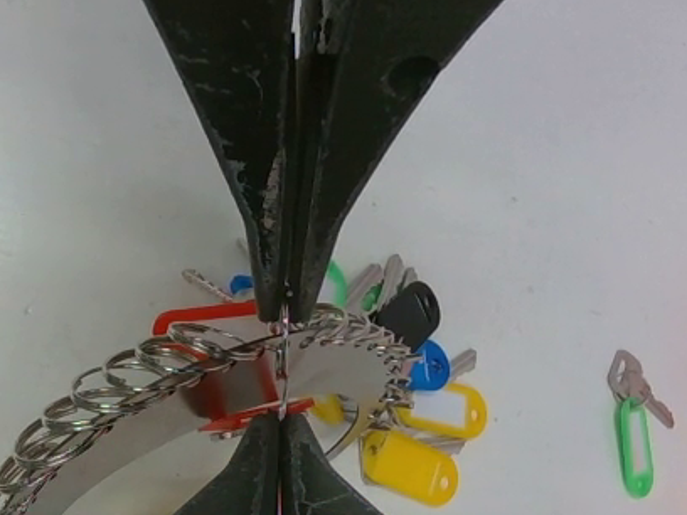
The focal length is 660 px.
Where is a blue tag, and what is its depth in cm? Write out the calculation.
Pixel: (430, 374)
Endpoints: (429, 340), (429, 389)
Size in pixels = 389 − 340 = 49 px
Physical size ≈ 2.0 cm
Depth = focal length × physical size / size in pixels = 660 × 2.0 / 49 = 26.9 cm
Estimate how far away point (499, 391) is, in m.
0.290
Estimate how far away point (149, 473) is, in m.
0.217
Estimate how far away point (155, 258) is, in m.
0.228
